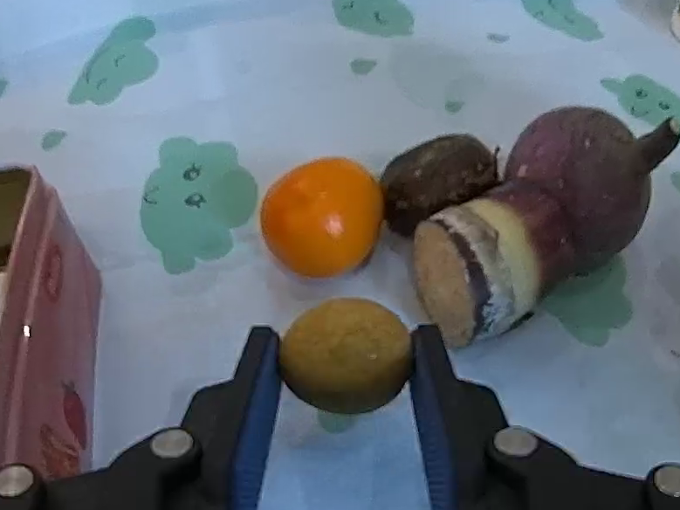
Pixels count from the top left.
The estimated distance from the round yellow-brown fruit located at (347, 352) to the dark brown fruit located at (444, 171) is 7.7 centimeters.
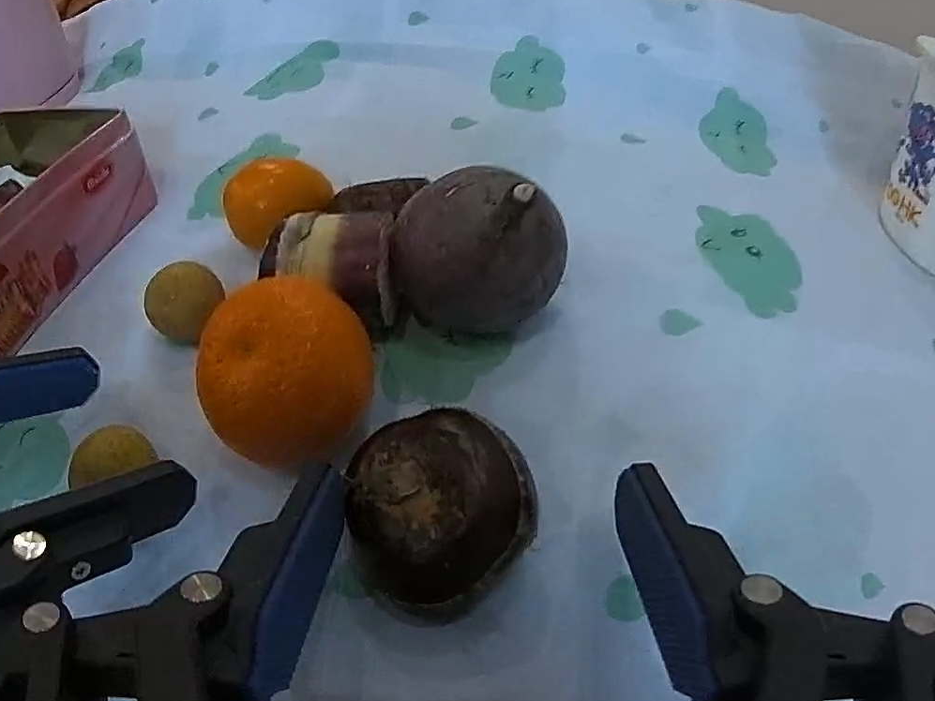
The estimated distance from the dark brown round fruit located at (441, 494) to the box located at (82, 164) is 19.4 centimeters.
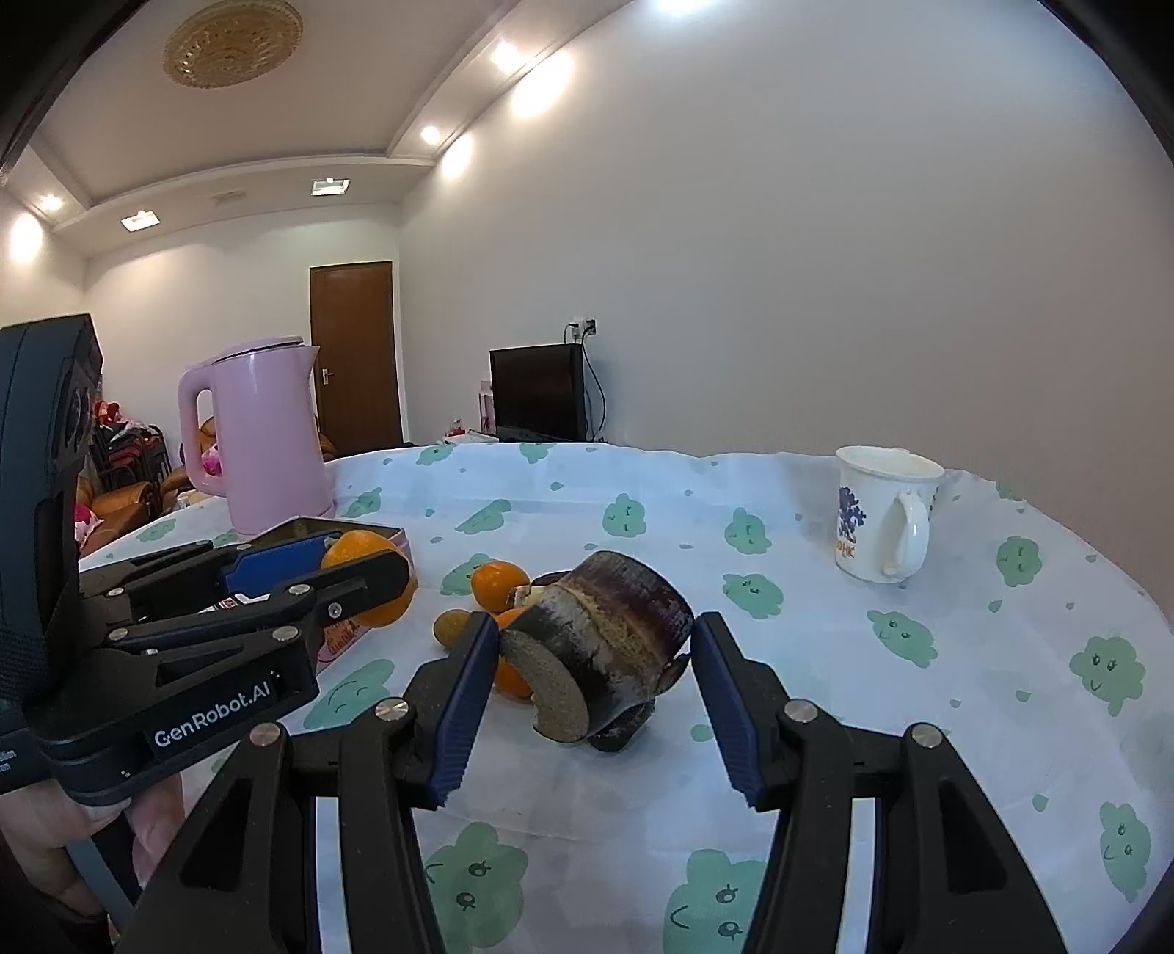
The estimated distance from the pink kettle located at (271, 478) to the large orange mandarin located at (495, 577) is 32.1 centimeters.
